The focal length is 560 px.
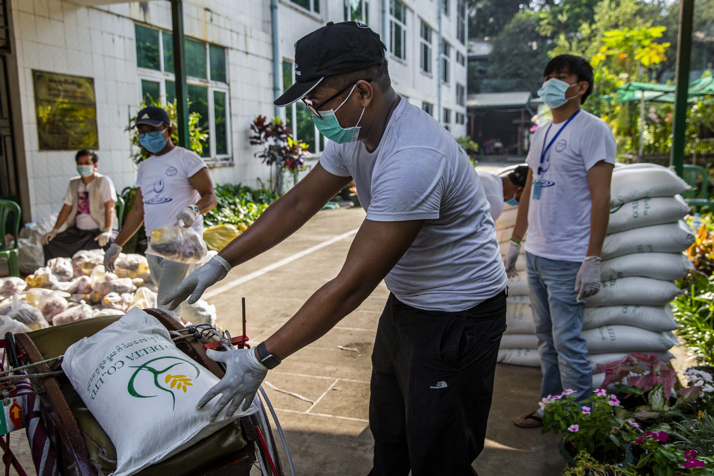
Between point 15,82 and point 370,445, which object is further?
point 15,82

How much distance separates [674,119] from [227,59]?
26.6ft

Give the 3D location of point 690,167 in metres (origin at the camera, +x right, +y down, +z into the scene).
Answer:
(4.48, -0.95, 7.54)

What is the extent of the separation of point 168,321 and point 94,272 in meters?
3.31

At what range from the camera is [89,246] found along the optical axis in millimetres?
5941

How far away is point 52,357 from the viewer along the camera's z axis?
179cm

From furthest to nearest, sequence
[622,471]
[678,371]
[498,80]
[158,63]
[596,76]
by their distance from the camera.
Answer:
[498,80], [596,76], [158,63], [678,371], [622,471]

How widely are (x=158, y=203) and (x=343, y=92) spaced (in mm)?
2560

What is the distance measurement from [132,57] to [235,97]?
9.51ft

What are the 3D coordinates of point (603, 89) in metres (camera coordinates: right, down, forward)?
(5.83, -3.49, 13.23)

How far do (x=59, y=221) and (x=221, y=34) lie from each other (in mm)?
5537

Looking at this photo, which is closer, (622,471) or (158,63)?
(622,471)

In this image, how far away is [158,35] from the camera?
8.59 meters

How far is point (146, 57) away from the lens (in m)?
8.34

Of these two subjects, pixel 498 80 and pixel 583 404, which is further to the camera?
pixel 498 80

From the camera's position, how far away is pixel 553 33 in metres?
39.9

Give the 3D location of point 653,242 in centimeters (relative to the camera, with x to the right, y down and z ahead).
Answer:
(172, 3, 326)

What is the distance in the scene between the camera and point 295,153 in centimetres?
1159

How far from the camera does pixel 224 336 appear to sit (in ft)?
6.25

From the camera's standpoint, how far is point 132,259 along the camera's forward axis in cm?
547

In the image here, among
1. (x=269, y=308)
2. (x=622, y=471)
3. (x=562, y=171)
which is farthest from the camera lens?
(x=269, y=308)

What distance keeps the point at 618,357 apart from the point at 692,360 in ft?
3.21

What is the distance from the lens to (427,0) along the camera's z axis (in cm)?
2195
